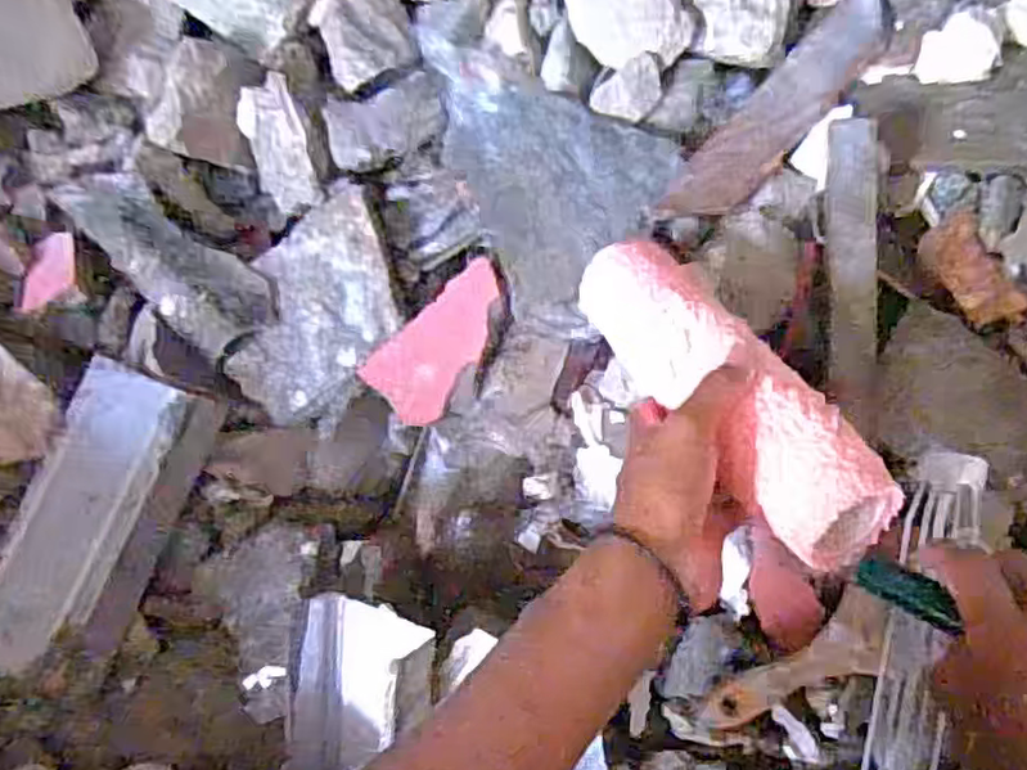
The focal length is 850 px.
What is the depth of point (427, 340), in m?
0.533
